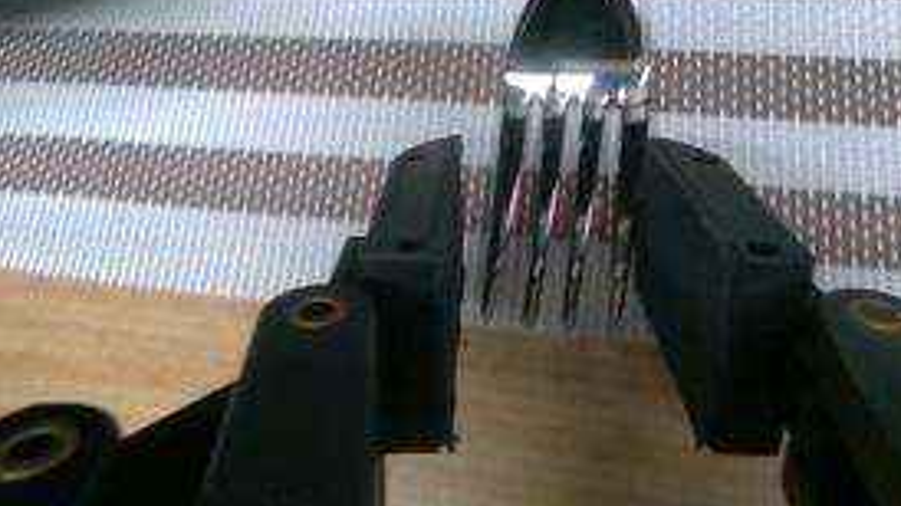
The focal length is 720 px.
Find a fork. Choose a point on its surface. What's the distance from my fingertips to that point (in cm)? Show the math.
Where the fingertips would meet: pixel (538, 208), depth ≈ 11.2 cm
Fork: pixel (577, 54), depth ≈ 9.8 cm
Forward = object depth - fingertip depth = 9.8 - 11.2 = -1.4 cm
Right of the fingertips ≈ 0.4 cm
Down from the fingertips ≈ -2.2 cm
Straight-line distance = √(forward² + right² + down²) = √((-1.4)² + 0.4² + (-2.2)²) = 2.6 cm
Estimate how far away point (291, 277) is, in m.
0.12
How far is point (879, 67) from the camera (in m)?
0.12
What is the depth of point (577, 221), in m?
0.10
